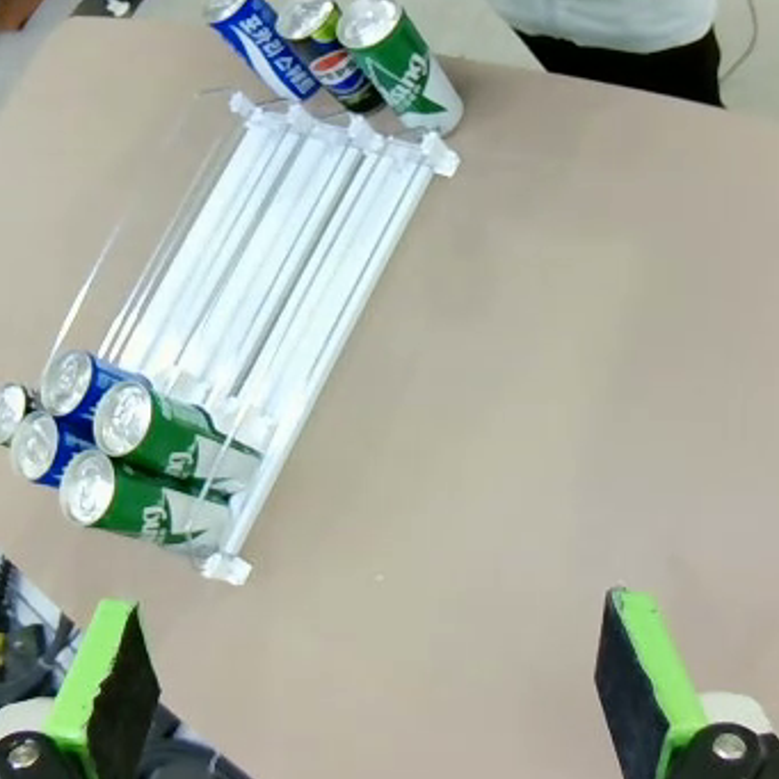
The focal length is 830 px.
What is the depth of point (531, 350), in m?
0.579
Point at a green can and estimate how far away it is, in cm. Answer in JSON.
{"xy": [380, 35], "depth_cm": 56.6}
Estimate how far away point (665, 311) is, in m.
0.545
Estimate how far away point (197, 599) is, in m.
0.631
